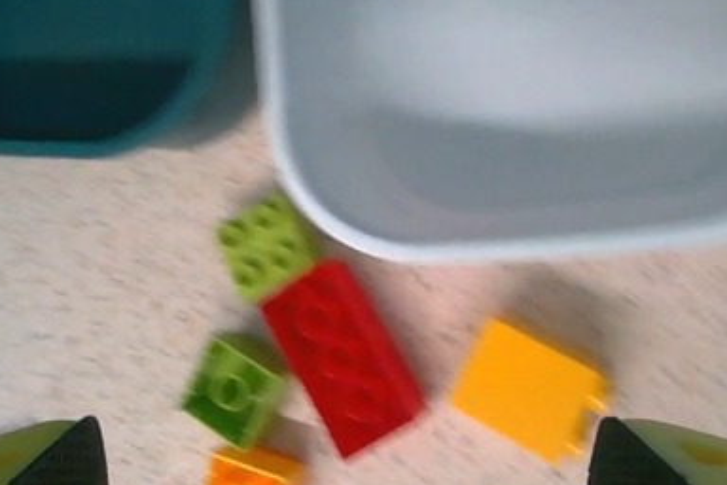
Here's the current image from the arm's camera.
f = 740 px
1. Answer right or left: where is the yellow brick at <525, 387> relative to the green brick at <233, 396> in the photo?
Right.
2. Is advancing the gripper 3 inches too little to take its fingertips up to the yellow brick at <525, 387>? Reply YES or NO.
YES.
